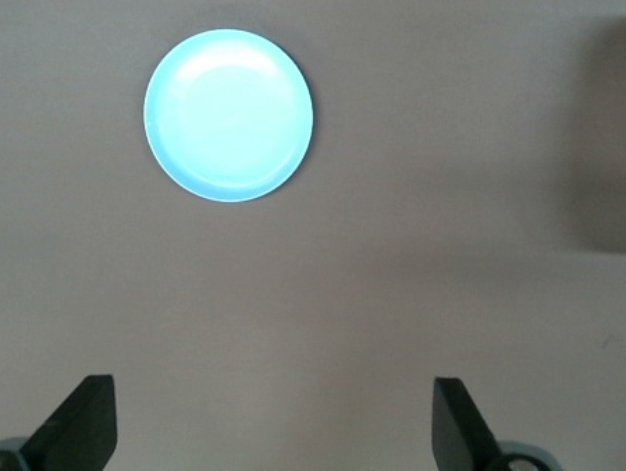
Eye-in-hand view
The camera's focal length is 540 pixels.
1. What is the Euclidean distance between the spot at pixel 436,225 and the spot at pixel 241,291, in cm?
24.1cm
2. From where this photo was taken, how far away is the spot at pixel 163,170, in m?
0.615m
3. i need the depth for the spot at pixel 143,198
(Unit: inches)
24.6in
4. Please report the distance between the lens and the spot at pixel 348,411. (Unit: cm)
68.2cm
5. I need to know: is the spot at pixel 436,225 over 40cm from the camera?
yes
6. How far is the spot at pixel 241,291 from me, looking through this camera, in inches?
25.5in
